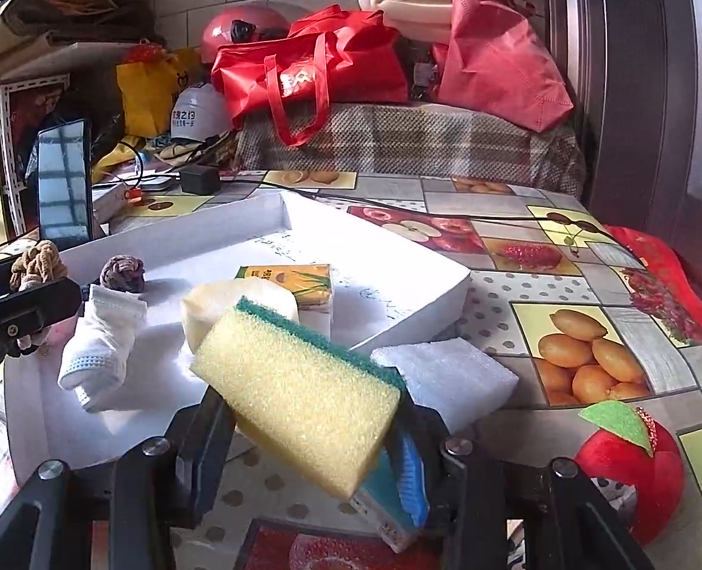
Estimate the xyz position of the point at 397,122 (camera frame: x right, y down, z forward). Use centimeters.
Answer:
(9.7, -31.6, 67.8)

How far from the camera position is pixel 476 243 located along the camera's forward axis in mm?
401

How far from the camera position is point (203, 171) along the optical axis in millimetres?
541

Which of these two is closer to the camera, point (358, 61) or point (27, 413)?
point (27, 413)

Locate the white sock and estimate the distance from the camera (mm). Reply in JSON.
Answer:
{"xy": [100, 346], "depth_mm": 177}

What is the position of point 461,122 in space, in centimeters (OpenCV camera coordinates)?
(22.0, -30.8, 64.6)

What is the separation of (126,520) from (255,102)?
0.757 m

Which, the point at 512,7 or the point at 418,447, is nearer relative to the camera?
the point at 418,447

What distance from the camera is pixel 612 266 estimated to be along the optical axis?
0.364m

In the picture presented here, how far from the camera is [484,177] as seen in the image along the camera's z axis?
2.199ft

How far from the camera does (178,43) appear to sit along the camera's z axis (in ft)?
2.986

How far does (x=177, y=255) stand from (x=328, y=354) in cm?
30.5

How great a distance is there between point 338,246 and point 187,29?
1.056 metres

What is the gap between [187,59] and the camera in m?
0.834

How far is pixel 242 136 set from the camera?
29.12 inches

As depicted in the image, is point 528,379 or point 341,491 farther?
point 528,379

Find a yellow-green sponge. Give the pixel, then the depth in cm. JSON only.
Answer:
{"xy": [299, 402], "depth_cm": 9.1}

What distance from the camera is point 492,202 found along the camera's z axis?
51.3 centimetres

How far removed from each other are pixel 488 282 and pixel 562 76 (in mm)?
701
